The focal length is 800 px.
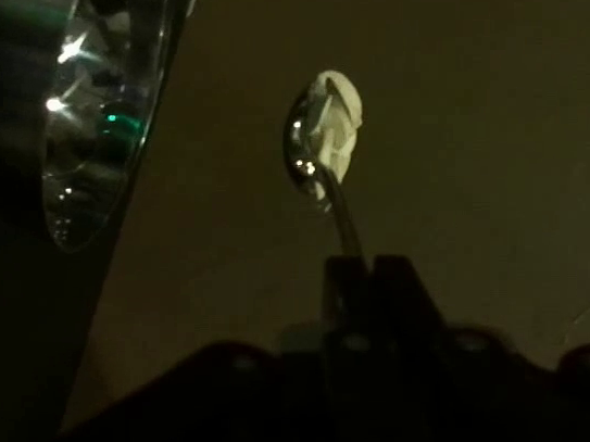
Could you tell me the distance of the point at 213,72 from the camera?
0.601m

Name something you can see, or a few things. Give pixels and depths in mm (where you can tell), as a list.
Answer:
- shiny round bowl (110, 62): 293 mm
- small metal spoon (314, 166)

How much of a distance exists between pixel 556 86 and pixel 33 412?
43.1 cm

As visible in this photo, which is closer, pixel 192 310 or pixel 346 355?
pixel 346 355

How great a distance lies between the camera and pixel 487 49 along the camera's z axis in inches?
23.65

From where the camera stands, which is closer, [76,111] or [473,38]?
[76,111]

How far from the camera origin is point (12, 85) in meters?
0.221

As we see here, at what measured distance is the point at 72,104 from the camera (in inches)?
11.14

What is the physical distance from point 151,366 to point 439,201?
0.795ft

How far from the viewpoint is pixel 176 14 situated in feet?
1.873

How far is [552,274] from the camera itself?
586 mm

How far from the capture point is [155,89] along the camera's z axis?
1.039 ft

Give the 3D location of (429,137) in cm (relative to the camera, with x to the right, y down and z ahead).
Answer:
(9.7, -6.1, 59.6)

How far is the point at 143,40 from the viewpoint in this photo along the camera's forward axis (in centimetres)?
30.0

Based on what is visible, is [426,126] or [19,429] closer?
[19,429]

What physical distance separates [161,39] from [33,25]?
8.8 cm

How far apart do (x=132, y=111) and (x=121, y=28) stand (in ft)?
0.109

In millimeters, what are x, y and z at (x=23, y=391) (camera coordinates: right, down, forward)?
(-164, 103, 469)
